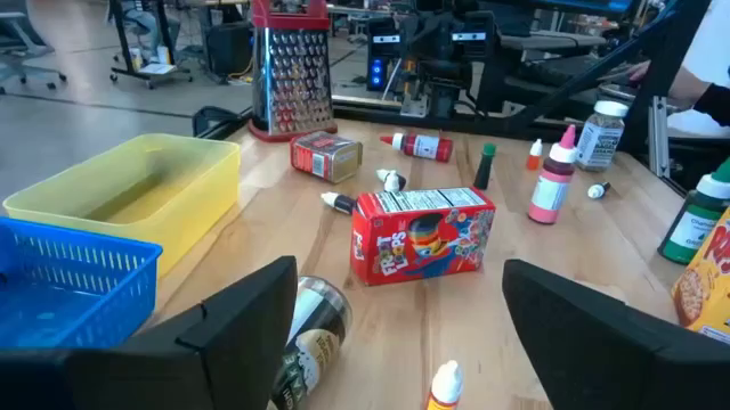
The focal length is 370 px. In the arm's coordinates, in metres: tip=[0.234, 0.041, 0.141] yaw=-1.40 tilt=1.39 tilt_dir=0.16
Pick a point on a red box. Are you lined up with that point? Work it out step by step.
Red box: at (422, 229)
Where the gripper would land if lowered straight down: below the picture
Offset right in the picture ≈ 0.039 m
Offset up in the picture ≈ 0.163 m
Picture right, in the arm's axes = (cos(yaw), sin(yaw)) = (cos(-1.40), sin(-1.40)) = (0.170, -0.985)
Picture up, in the arm's axes = (-sin(yaw), cos(yaw)) = (0.985, 0.170)
Move = offset right × picture right + offset up × picture up = 0.039 × (0.170, -0.985) + 0.163 × (0.985, 0.170) = (0.167, -0.011) m
New position = tip + move = (0.234, 0.041) + (0.167, -0.011) = (0.401, 0.030) m
Distance to move = √(0.167² + (-0.011)²) = 0.167 m
Lined up (within 0.02 m)? 0.167 ≥ 0.02, so no
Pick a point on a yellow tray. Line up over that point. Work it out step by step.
Yellow tray: at (151, 193)
Where the gripper would land if lowered straight down: below the picture
Offset right in the picture ≈ -0.235 m
Offset up in the picture ≈ 0.260 m
Picture right, in the arm's axes = (cos(yaw), sin(yaw)) = (cos(-1.40), sin(-1.40)) = (0.170, -0.985)
Picture up, in the arm's axes = (-sin(yaw), cos(yaw)) = (0.985, 0.170)
Move = offset right × picture right + offset up × picture up = -0.235 × (0.170, -0.985) + 0.260 × (0.985, 0.170) = (0.216, 0.276) m
New position = tip + move = (0.234, 0.041) + (0.216, 0.276) = (0.450, 0.317) m
Distance to move = √(0.216² + 0.276²) = 0.350 m
Lined up before moving (within 0.02 m)? 0.350 ≥ 0.02, so no
